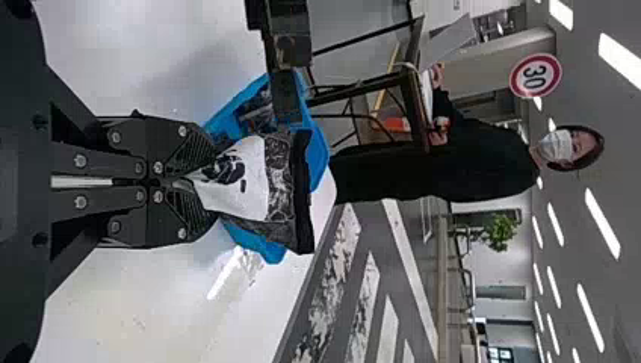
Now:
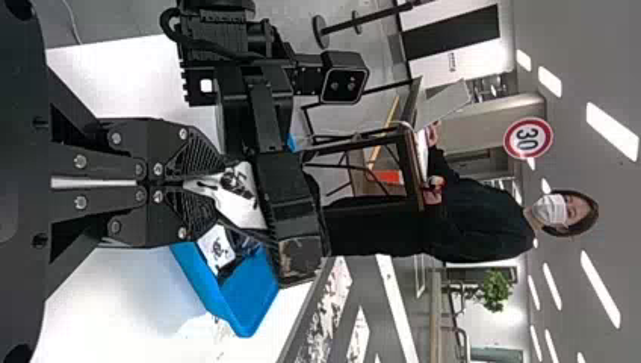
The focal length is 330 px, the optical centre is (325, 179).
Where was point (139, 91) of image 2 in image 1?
[150, 35]
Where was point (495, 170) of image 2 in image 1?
[500, 113]
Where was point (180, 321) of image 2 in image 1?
[212, 251]
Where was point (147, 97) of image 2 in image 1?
[158, 41]
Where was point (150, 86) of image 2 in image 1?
[159, 31]
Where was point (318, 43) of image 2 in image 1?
out of view
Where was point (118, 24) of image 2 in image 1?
out of view
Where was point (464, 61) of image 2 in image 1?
out of view
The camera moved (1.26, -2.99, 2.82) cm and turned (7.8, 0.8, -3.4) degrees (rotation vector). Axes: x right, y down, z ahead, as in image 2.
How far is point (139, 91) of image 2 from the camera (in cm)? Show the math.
Match in image 1: (150, 35)
Lens distortion: small
Corrected for the turn = (150, 35) rotated by (-7.8, -0.8, 3.4) degrees = (160, 75)
Parallax in x = 160 - 139 = 21 px
Pixels from centre = 160 - 325 = -165 px
Depth = (focal length * move right - pixels from centre * move ahead) / parallax = (330 * 1.26 - (-165) * 2.82) / 21 = (415.8 - (-465.3)) / 21 = 881.1 / 21 = 42.0 cm
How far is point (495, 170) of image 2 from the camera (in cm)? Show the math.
Match in image 1: (500, 113)
Lens distortion: small
Corrected for the turn = (500, 113) rotated by (-7.8, -0.8, 3.4) degrees = (494, 169)
Parallax in x = 494 - 495 = -1 px, too small to triangulate
Depth ≈ 619.6 cm
